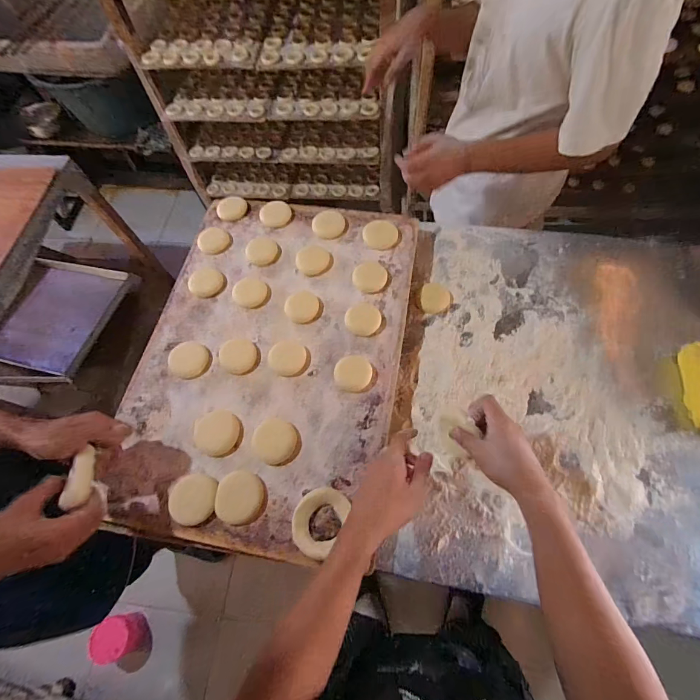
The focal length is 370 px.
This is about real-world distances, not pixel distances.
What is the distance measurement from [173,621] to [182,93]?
206.2 centimetres

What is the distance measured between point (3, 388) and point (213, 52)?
53.32 inches

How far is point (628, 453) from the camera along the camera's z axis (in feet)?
1.824

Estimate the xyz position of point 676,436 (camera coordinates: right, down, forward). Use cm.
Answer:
(49.2, 13.0, 56.3)

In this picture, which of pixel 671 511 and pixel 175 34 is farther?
pixel 175 34

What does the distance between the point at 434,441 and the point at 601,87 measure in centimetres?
59.6

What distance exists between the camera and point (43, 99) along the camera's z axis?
1.836 meters

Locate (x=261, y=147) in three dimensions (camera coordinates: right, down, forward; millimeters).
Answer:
(-391, -895, 1648)

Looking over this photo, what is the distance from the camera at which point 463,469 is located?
565 mm

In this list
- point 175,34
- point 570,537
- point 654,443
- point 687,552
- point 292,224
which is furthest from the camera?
point 175,34

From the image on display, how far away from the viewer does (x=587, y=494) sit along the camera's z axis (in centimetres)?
53.8

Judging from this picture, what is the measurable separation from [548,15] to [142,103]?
1.609 metres

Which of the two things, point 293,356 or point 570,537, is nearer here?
point 570,537

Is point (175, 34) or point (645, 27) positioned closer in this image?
point (645, 27)

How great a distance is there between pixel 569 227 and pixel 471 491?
169.2 cm

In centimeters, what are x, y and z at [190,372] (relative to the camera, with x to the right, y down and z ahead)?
(-26.2, 3.7, 61.4)

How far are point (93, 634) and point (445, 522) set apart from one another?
139.6 centimetres

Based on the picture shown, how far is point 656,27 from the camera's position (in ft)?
1.655

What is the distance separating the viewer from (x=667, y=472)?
0.541 metres

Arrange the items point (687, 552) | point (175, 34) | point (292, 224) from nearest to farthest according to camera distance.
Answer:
1. point (687, 552)
2. point (292, 224)
3. point (175, 34)

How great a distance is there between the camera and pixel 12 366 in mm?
1426

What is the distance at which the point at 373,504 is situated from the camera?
411 mm

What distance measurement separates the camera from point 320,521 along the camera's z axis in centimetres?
51.0
